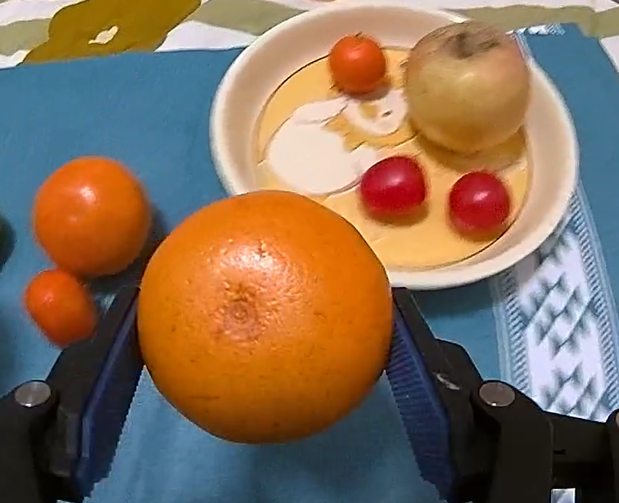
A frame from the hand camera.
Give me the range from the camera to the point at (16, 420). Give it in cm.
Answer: Approximately 6.5 centimeters.
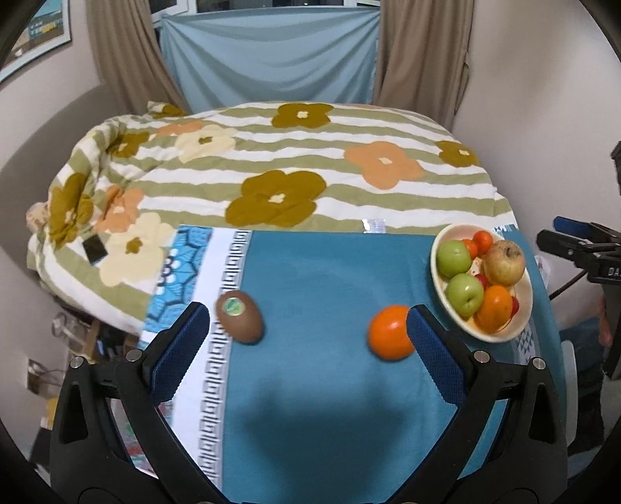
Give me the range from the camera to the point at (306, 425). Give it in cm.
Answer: Approximately 19.4 centimeters.
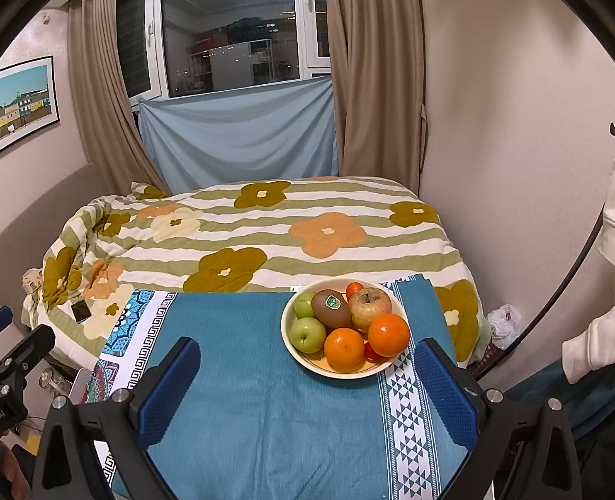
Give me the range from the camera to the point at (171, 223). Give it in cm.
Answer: Approximately 108.9 centimeters.
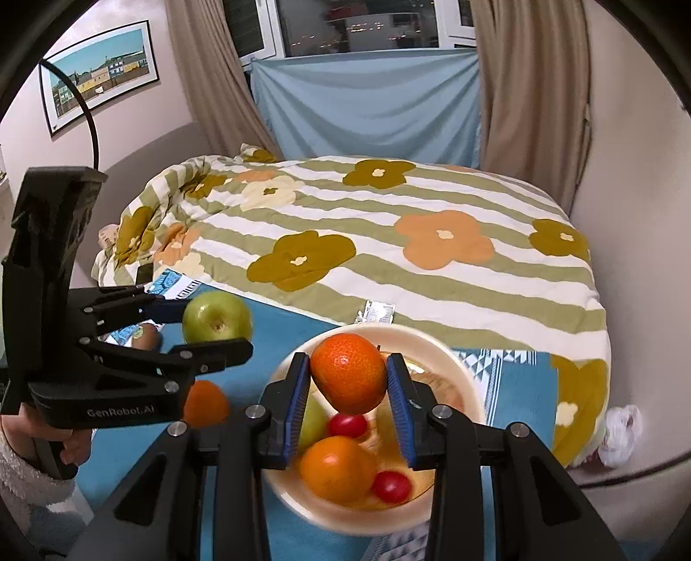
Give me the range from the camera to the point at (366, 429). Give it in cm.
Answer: Approximately 20.4 centimeters.
